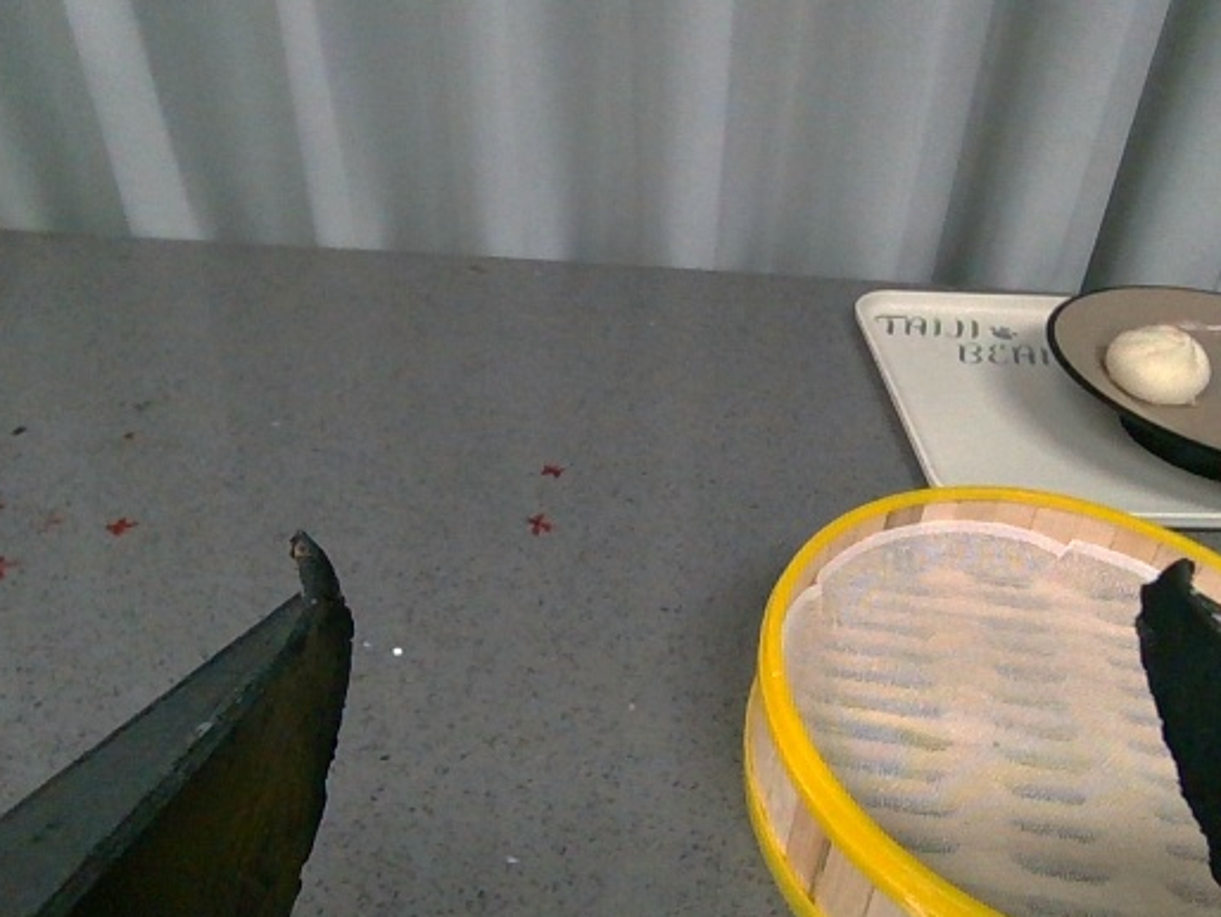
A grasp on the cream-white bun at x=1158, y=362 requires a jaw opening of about 6 centimeters.
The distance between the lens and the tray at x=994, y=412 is 61 centimeters.
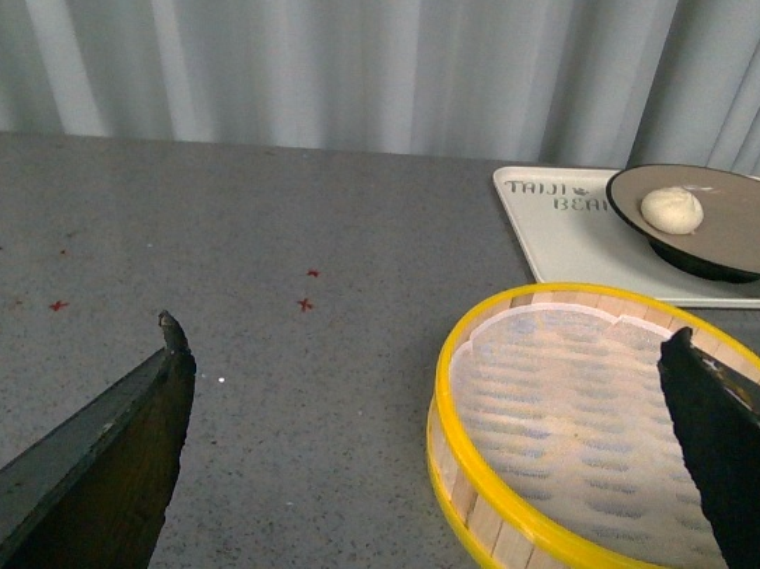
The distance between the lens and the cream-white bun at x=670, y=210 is 58 centimeters.
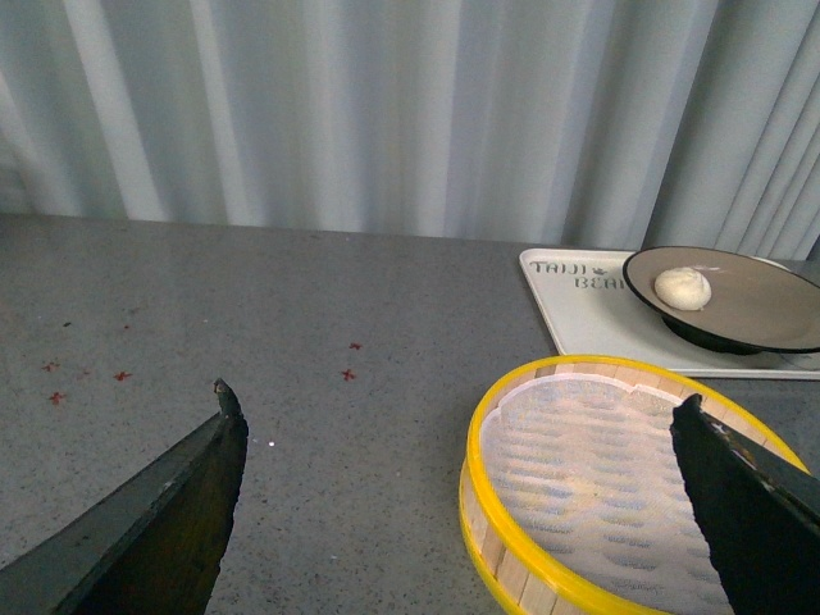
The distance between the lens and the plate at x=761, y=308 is 60 centimeters.
